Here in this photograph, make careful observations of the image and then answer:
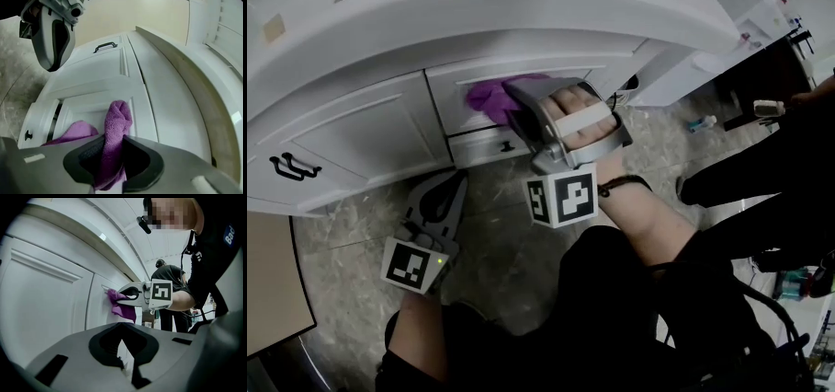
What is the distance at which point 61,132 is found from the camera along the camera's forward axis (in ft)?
0.413

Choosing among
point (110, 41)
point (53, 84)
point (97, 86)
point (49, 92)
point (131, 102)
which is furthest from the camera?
point (110, 41)

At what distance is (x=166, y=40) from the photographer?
0.186 meters

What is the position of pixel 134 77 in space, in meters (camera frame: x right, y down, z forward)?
(0.032, -0.050, 0.180)

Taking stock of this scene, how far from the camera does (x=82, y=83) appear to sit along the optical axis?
21.2 cm

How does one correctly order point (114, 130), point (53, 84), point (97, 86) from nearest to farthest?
point (114, 130), point (97, 86), point (53, 84)

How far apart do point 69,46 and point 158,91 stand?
0.191 metres

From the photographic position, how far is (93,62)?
27.8 centimetres

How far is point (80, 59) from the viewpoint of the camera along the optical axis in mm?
350

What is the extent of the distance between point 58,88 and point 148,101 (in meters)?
0.309

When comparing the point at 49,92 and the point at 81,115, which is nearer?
the point at 81,115

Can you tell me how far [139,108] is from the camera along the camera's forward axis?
0.424 feet

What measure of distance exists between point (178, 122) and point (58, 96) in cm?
31.9

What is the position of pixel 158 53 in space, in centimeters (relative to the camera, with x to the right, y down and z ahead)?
(12.7, -15.1, 22.4)

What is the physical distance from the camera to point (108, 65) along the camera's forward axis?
23.5 centimetres

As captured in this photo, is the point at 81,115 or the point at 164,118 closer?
the point at 164,118

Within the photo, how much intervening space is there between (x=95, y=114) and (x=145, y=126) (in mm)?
96

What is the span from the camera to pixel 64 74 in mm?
292

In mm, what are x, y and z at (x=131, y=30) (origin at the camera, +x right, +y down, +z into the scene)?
(99, -593, 538)

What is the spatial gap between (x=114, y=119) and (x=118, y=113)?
0.040ft

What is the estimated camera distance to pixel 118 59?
249 mm

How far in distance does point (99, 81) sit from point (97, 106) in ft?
0.255

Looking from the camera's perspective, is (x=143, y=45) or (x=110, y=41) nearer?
(x=143, y=45)
